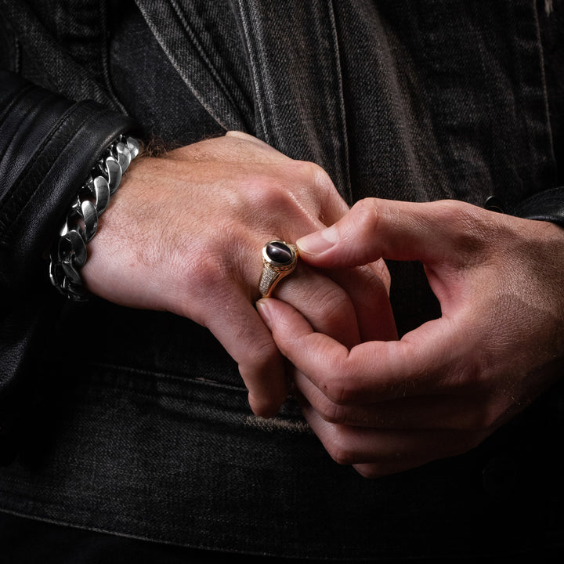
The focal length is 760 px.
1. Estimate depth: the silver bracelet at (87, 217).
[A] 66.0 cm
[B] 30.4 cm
[B] 30.4 cm
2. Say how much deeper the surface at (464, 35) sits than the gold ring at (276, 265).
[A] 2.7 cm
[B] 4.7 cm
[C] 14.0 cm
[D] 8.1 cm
[D] 8.1 cm
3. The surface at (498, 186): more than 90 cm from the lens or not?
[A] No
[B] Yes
[A] No
